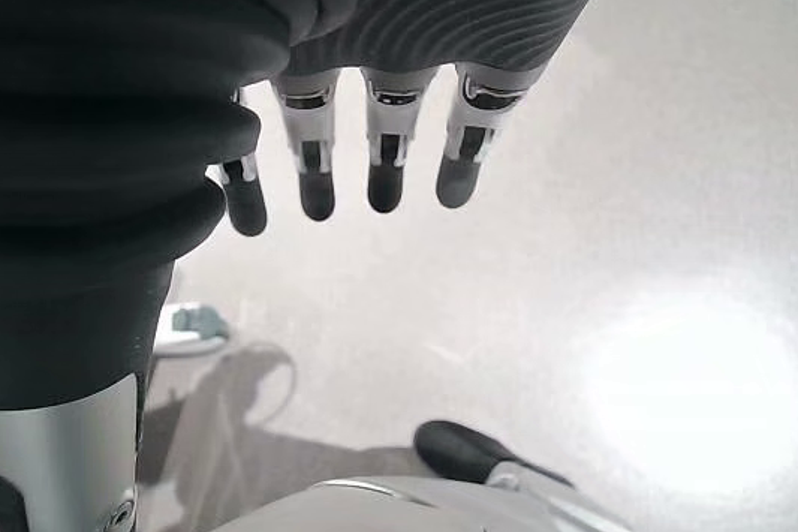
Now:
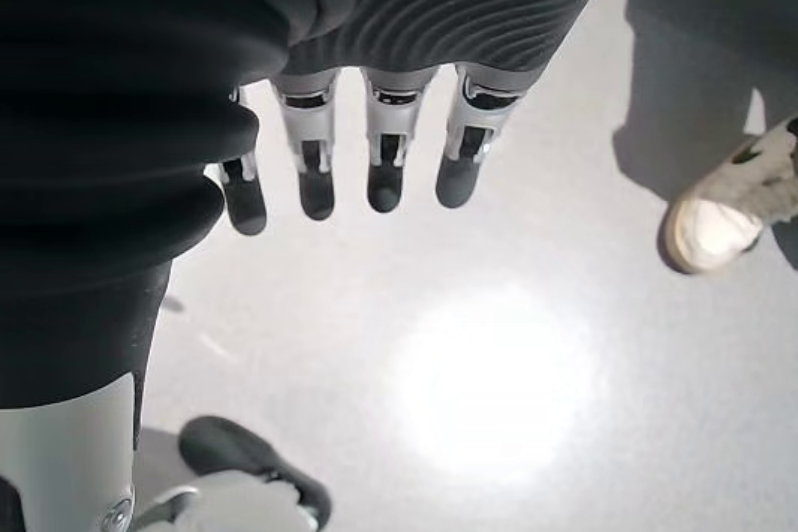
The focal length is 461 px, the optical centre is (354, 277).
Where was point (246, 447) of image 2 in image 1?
[475, 445]
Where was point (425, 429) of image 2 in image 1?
[663, 416]
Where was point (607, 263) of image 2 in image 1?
out of view
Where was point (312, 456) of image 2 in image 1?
[542, 451]
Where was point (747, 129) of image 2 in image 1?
out of view
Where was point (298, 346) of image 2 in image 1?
[508, 346]
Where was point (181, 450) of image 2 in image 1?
[415, 451]
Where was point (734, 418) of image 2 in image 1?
out of view
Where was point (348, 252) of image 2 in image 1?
[541, 250]
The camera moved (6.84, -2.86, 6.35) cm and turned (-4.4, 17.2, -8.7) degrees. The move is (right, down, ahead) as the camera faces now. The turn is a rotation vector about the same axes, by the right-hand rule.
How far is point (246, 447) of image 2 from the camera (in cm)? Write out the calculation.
In image 1: (475, 445)
Lens distortion: small
With the camera's turn undone = (475, 445) rotated by (4.4, -17.2, 8.7) degrees = (310, 408)
Shift in x = 310 - 246 = 64 px
Pixels from centre = 310 - 354 = -44 px
Depth = (focal length * move right - pixels from centre * move ahead) / shift = (461 * 6.84 - (-44) * 6.35) / 64 = (3153.24 - (-279.4)) / 64 = 3432.64 / 64 = 53.6 cm
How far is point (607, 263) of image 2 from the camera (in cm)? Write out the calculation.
In image 1: out of view, so can't triangulate
Depth by eye ≈ 57.1 cm
